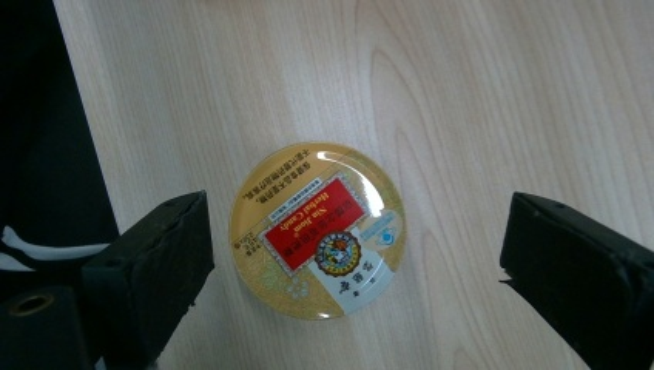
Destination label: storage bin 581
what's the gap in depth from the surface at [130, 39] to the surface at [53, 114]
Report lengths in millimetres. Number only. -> 65
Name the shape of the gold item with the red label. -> Round
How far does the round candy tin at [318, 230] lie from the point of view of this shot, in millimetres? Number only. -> 129
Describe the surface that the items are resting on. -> It is a light-coloured surface with a wood-grain pattern.
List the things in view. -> A round gold herbal candy tin on a wood-grain surface, two black gripper fingers, and something dark at the left edge are in view.
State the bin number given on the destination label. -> Bin 581
